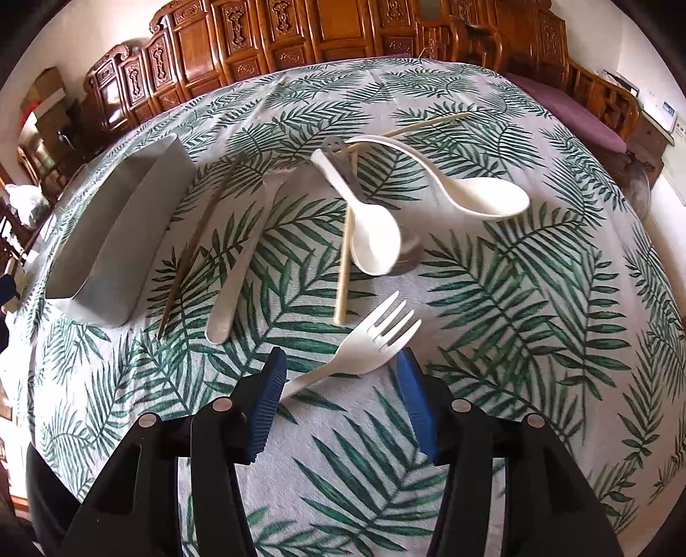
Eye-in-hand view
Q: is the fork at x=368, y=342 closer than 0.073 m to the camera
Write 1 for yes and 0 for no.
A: 0
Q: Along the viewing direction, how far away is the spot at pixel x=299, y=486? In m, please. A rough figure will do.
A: 0.10 m
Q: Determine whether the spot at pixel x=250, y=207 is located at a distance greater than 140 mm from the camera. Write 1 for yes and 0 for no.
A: 1
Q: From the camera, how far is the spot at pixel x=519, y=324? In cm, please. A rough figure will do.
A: 13 cm
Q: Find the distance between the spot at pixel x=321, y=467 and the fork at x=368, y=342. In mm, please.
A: 67 mm
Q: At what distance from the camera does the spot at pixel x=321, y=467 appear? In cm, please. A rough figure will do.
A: 11 cm
